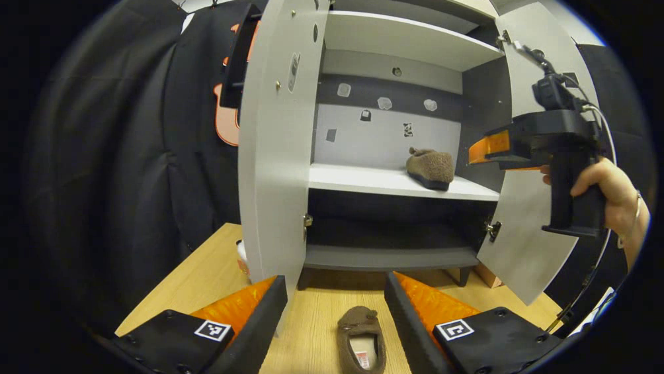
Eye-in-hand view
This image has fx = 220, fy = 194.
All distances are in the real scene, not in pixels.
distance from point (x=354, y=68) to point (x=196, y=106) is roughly 32.0 inches
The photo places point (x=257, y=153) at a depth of 5.3 inches.
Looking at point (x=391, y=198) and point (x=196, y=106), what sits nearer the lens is point (x=391, y=198).
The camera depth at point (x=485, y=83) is 16.8 inches.
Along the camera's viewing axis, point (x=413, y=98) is 25.0 inches out.
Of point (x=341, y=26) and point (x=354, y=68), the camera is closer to point (x=341, y=26).
